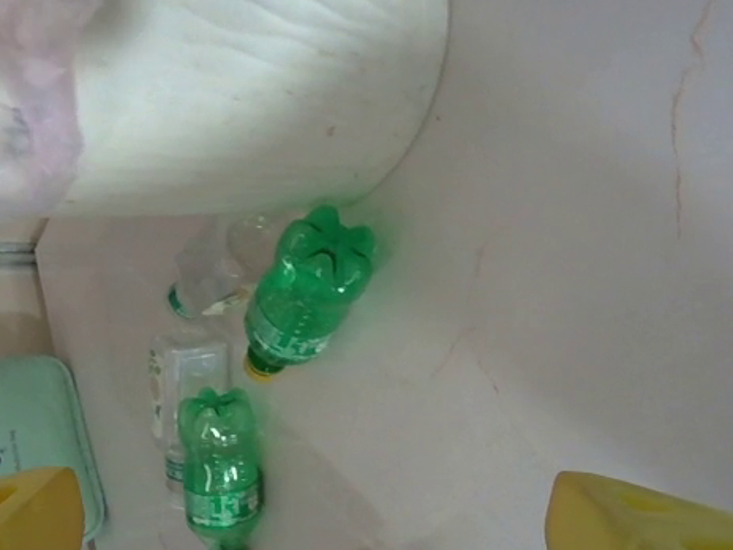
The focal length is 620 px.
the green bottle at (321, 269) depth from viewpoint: 0.363 m.
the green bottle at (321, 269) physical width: 0.058 m.
